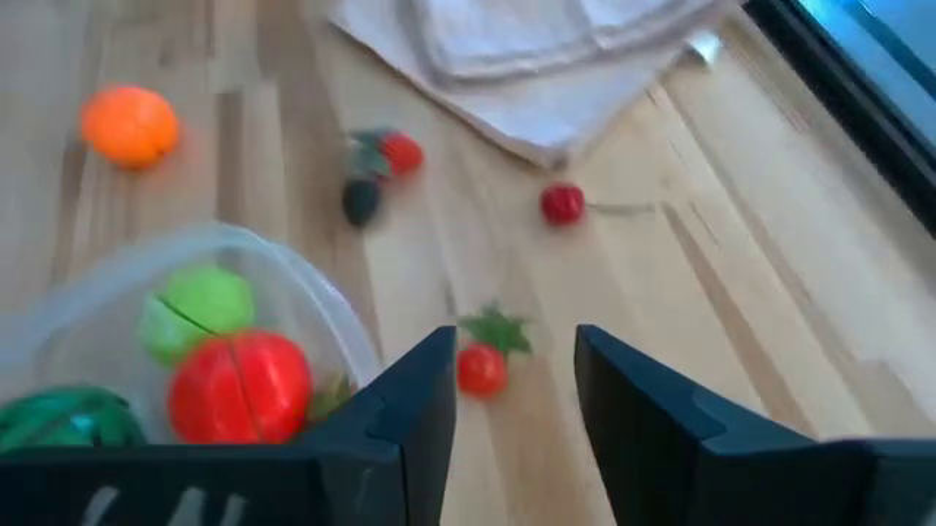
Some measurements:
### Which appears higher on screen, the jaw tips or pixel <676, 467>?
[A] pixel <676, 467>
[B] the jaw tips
B

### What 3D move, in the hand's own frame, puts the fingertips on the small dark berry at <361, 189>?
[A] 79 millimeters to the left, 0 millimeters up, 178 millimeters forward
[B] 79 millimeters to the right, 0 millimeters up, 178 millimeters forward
A

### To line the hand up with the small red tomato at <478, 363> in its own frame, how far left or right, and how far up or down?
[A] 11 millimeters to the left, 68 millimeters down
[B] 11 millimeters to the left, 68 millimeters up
A

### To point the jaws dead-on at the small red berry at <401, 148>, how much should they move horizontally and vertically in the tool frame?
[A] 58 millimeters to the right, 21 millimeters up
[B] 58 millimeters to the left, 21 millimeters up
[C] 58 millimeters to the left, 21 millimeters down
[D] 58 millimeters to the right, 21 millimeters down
B

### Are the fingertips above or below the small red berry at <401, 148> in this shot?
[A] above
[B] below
B

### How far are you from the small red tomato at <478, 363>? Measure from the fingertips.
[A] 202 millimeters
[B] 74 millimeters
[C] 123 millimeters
C

